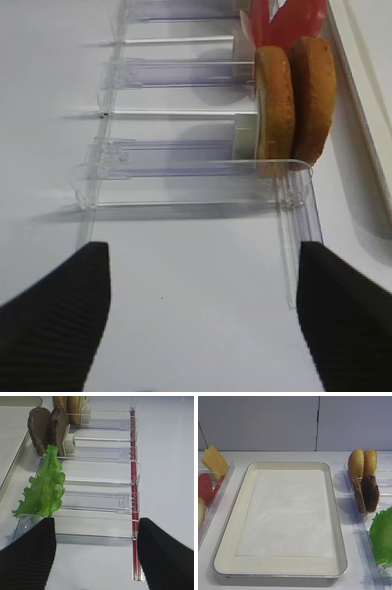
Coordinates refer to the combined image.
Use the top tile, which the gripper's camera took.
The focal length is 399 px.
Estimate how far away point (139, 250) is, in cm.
30.7
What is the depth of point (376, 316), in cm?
7.7
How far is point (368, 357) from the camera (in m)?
0.075
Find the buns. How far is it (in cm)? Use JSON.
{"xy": [289, 103], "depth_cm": 26.2}
